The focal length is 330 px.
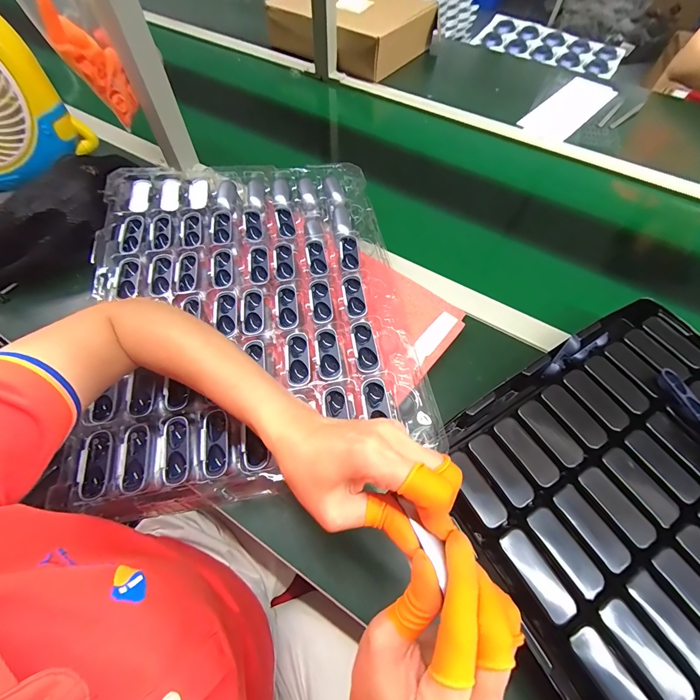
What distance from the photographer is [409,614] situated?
0.566 ft

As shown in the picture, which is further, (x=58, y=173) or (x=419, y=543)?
(x=58, y=173)

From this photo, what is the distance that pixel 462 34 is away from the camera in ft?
4.370

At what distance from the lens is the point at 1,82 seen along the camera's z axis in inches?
16.61

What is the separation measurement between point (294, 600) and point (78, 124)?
0.780 meters

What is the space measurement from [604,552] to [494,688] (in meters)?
0.176

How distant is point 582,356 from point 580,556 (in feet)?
0.631

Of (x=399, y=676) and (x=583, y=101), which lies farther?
(x=583, y=101)

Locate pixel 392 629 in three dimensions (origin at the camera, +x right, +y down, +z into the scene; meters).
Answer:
(0.022, 0.147, 0.174)

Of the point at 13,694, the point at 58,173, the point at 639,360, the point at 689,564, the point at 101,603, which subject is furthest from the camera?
the point at 58,173

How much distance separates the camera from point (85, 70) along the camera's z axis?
44.7 cm

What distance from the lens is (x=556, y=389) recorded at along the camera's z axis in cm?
32.7

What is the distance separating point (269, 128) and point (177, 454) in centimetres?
78.5

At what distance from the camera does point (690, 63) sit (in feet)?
2.446

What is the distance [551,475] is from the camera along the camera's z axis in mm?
290

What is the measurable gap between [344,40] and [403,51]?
0.137 meters

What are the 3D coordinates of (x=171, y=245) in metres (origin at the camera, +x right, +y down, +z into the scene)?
(-0.218, -0.127, 0.405)

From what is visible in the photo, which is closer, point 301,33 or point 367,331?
point 367,331

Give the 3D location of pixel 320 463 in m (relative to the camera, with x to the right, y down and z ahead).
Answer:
(-0.017, 0.064, 0.187)

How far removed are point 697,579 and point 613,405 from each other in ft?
0.455

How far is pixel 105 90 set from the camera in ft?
1.457

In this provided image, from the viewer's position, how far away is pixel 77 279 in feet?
1.494

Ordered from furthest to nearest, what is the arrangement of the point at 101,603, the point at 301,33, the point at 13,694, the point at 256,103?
the point at 301,33, the point at 256,103, the point at 101,603, the point at 13,694
